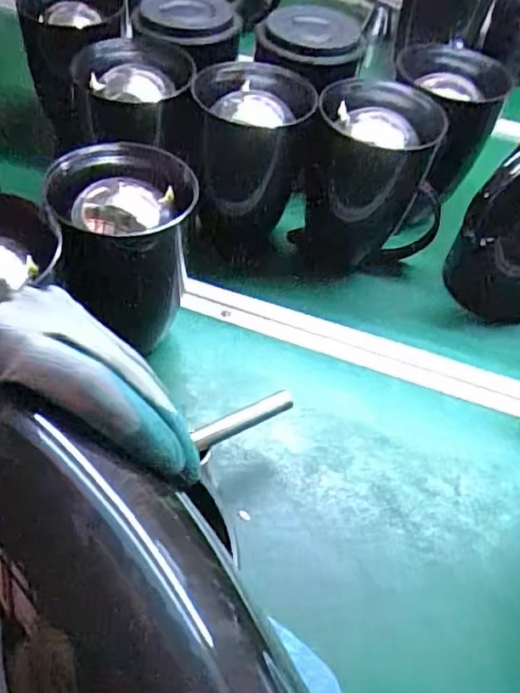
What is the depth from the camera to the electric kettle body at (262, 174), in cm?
73.8
